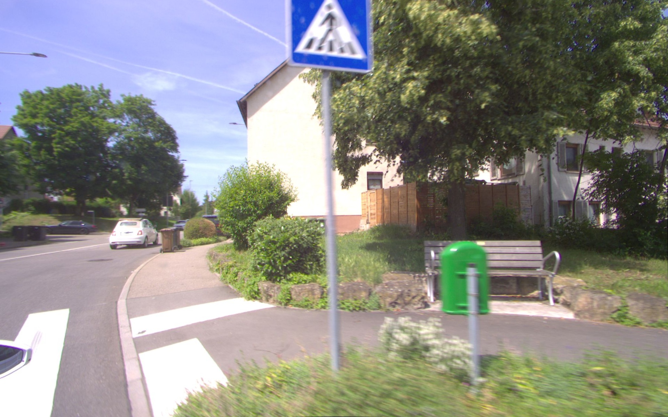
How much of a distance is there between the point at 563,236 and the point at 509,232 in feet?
5.48

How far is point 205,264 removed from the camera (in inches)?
407

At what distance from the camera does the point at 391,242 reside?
11.3 metres

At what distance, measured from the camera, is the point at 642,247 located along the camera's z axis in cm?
982

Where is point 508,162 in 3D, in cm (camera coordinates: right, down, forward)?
(425, -123, 835)

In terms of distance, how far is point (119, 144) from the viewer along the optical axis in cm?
4111

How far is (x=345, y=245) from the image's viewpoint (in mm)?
10047

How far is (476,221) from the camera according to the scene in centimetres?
1446

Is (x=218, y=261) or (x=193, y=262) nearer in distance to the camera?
(x=218, y=261)

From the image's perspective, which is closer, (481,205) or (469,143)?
(469,143)

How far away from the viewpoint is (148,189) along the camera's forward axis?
159ft

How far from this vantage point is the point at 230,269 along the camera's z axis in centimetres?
761

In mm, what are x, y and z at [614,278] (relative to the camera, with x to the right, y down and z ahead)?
(5203, 1142, 6333)

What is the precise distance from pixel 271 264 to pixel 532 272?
5167mm

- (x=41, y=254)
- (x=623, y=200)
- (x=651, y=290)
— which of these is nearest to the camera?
(x=651, y=290)

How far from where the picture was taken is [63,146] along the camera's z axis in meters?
37.5

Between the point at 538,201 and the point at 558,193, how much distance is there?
3.62 ft

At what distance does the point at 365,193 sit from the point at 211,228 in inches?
329

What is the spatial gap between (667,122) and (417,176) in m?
6.05

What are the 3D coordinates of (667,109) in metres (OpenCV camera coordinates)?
(7.27, -2.21, 7.45)

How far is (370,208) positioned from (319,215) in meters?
2.85

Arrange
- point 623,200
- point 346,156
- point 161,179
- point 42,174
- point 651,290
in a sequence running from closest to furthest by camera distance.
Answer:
point 651,290 → point 346,156 → point 623,200 → point 42,174 → point 161,179

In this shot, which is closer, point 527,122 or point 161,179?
point 527,122
